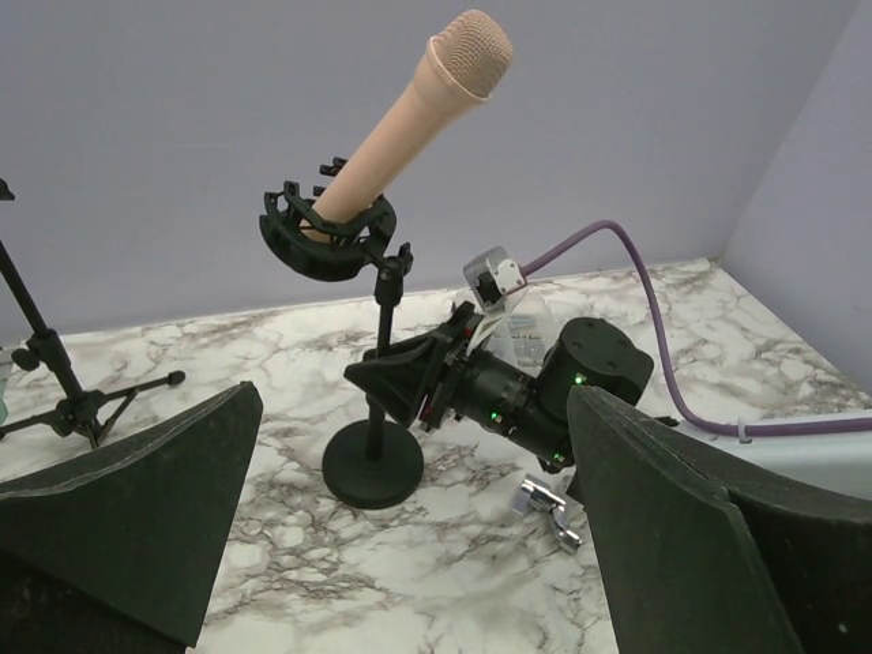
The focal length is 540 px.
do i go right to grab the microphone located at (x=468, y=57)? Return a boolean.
True
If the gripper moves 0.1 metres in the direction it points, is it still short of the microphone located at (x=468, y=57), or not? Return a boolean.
True
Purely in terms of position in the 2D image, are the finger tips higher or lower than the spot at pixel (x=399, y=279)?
Lower
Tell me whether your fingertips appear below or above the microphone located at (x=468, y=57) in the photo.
Below
